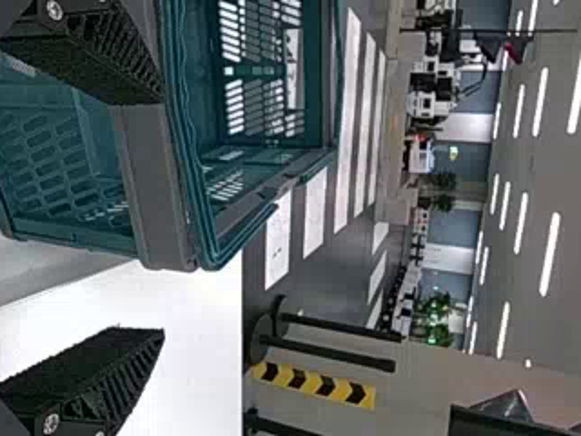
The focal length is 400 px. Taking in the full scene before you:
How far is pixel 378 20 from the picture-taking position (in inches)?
199.34

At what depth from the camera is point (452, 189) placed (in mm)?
13295

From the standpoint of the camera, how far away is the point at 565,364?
4.443m

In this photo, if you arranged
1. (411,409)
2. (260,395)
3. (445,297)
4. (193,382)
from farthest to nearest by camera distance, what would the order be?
(445,297) → (260,395) → (411,409) → (193,382)

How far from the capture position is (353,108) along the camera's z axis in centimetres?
430.2

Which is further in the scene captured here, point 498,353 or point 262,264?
point 498,353

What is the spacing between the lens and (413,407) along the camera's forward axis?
2.260 m

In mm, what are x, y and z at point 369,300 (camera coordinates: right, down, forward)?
(1453, 1518, 7173)

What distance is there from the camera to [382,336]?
2.659 m

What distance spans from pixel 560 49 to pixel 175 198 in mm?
8127

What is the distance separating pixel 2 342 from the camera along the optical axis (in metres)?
0.288

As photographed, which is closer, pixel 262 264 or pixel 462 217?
pixel 262 264

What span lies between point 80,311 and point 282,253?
8.223ft

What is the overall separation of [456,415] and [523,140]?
838.5 cm

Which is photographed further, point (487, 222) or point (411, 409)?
point (487, 222)

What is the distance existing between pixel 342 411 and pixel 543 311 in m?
4.636

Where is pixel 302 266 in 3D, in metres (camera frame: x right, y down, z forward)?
(0.102, 0.402, 3.298)

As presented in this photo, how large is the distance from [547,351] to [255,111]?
619.4cm

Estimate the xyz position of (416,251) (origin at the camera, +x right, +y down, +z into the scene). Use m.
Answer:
(4.401, 1.172, 13.523)

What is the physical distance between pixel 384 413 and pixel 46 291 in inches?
95.51

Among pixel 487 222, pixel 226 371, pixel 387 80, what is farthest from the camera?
pixel 487 222

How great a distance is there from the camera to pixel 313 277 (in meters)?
3.631

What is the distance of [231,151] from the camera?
487mm
